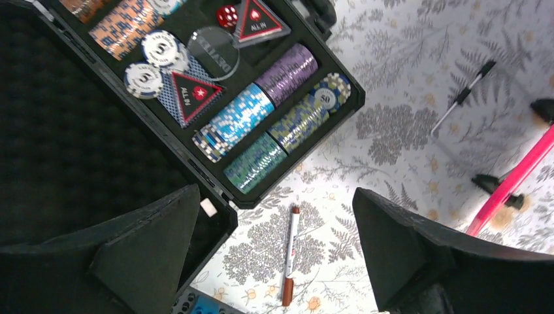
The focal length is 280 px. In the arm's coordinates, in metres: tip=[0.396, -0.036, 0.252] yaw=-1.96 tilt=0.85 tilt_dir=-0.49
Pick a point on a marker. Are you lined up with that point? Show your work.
Marker: pixel (294, 217)
Going straight down, the gripper lands at: (258, 172)
Gap right in the picture ≈ 0.055 m
Gap up in the picture ≈ -0.067 m
Picture right, in the arm's axes = (cos(yaw), sin(yaw)) = (cos(-1.96), sin(-1.96)) = (-0.379, -0.925)
Picture up, in the arm's axes = (-sin(yaw), cos(yaw)) = (0.925, -0.379)
Move = gap right × picture right + gap up × picture up = 0.055 × (-0.379, -0.925) + (-0.067) × (0.925, -0.379) = (-0.083, -0.025) m
New position = tip + move = (0.396, -0.036) + (-0.083, -0.025) = (0.313, -0.061) m
Length of the move = √((-0.083)² + (-0.025)²) = 0.087 m
Lined up (within 0.02 m)? 0.087 ≥ 0.02, so no
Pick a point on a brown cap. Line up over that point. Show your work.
Brown cap: pixel (289, 282)
Going straight down, the gripper lands at: (258, 172)
Gap right in the picture ≈ 0.048 m
Gap up in the picture ≈ -0.161 m
Picture right, in the arm's axes = (cos(yaw), sin(yaw)) = (cos(-1.96), sin(-1.96)) = (-0.379, -0.925)
Picture up, in the arm's axes = (-sin(yaw), cos(yaw)) = (0.925, -0.379)
Move = gap right × picture right + gap up × picture up = 0.048 × (-0.379, -0.925) + (-0.161) × (0.925, -0.379) = (-0.167, 0.017) m
New position = tip + move = (0.396, -0.036) + (-0.167, 0.017) = (0.229, -0.019) m
Length of the move = √((-0.167)² + 0.017²) = 0.168 m
Lined up already (within 0.02 m)? 0.168 ≥ 0.02, so no
